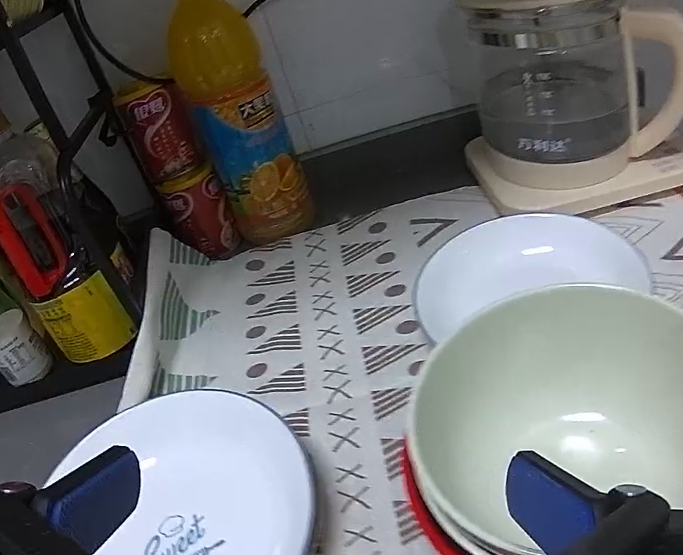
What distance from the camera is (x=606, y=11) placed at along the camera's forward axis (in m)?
0.410

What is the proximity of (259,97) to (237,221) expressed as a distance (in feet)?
0.456

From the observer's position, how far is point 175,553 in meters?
0.338

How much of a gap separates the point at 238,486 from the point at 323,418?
0.254 feet

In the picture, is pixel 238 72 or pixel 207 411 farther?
pixel 238 72

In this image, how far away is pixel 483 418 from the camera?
0.293 m

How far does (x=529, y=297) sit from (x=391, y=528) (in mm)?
158

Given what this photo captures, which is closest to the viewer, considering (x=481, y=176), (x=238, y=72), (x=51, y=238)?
(x=51, y=238)

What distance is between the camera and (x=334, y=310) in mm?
494

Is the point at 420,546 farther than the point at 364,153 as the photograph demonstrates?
No

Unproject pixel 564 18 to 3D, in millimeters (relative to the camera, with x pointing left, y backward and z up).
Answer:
(-179, -411, 210)

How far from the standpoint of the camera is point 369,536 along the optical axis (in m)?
0.322

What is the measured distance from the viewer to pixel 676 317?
0.255m

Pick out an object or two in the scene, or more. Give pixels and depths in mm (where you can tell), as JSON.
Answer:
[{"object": "glass kettle", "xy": [561, 88]}, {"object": "cloth", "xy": [327, 330], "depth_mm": 476}, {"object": "pale green bowl", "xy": [577, 392], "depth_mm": 299}, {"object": "small white dish", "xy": [530, 267], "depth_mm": 457}, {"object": "orange juice bottle", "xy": [234, 111], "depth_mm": 512}]

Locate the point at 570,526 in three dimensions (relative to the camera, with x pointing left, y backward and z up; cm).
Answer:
(-4.4, -9.8, -4.7)

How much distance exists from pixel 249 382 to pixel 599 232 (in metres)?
0.305

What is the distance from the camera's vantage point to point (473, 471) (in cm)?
27.8

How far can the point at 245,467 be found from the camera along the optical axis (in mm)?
372
